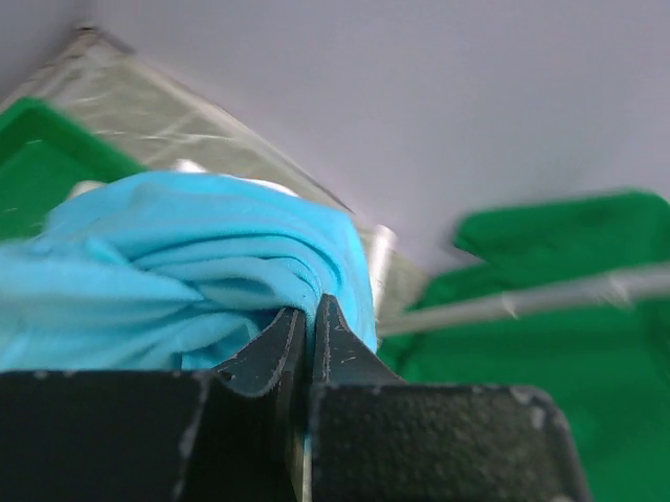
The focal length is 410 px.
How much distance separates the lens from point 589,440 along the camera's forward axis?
1.367 ft

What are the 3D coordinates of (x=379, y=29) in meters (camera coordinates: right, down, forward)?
(0.050, -0.242, 0.439)

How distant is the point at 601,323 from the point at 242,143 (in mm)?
522

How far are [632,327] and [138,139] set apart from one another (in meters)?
0.616

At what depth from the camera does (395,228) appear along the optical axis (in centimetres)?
70.2

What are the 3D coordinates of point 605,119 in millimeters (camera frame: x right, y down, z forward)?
(299, -147, 445)

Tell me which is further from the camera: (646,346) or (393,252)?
(393,252)

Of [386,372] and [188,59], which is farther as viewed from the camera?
[188,59]

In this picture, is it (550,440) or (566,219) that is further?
(566,219)

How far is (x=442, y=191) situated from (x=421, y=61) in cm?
20.4

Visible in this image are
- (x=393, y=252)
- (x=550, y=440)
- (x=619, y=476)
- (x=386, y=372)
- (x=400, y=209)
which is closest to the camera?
(x=550, y=440)

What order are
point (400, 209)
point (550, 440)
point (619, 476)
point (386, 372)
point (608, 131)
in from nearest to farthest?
point (550, 440) < point (386, 372) < point (619, 476) < point (608, 131) < point (400, 209)

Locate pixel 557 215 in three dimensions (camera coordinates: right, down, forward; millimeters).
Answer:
(290, -49, 527)

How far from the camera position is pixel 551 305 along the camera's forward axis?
399 mm

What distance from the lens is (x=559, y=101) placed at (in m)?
0.444

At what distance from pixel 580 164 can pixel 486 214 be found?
0.457 feet

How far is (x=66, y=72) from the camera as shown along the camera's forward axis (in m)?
0.509

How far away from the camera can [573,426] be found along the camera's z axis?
1.425 feet

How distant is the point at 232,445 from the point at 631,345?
0.497 m

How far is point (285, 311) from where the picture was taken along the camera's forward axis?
12.2 centimetres

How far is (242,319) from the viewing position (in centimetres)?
13.7

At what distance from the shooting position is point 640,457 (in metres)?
0.382

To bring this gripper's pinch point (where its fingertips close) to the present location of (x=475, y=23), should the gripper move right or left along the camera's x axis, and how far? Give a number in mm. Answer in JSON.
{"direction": "right", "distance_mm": 148}

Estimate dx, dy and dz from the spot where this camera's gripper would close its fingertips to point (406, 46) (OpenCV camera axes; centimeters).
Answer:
(8.6, -24.4, 29.6)

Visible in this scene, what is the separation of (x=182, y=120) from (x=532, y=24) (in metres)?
0.443

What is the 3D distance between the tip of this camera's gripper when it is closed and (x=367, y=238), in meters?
0.554

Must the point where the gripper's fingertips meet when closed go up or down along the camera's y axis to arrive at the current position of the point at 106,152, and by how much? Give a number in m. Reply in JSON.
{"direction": "up", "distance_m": 0.127}
